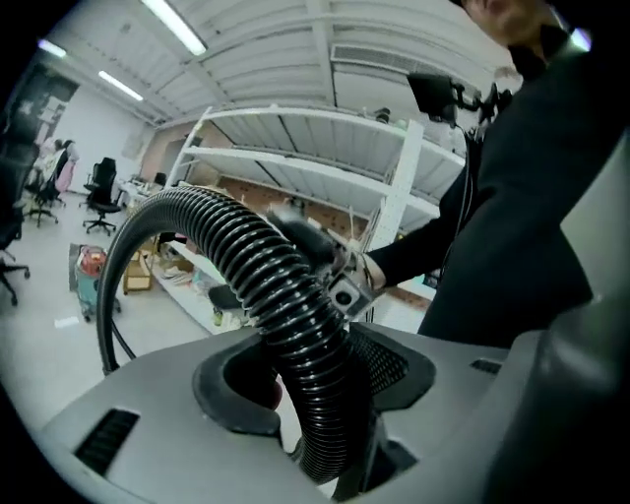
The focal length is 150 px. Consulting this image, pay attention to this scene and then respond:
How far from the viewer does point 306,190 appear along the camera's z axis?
1.330m

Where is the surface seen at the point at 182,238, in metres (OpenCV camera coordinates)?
(-1.217, -0.117, 1.086)

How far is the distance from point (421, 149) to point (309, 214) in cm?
109.4

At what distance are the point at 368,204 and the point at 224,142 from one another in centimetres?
232.8

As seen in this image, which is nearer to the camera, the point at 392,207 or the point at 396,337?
the point at 396,337

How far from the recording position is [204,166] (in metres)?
1.792

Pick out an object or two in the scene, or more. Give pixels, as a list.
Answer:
- hose (257, 266)
- cleaner (91, 266)

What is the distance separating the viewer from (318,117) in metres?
0.838

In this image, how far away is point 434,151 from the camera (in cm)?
68.5

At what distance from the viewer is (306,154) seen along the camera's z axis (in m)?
1.418

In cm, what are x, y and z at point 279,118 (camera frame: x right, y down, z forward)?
(-30.4, -108.1, 95.4)

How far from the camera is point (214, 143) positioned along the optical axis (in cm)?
180.9

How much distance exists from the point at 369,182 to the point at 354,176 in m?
0.086

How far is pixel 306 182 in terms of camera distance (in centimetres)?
111.5

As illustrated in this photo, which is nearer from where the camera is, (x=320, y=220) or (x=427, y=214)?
(x=427, y=214)

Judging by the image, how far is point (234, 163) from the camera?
1.129 metres

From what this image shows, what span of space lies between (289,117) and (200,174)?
180.8cm
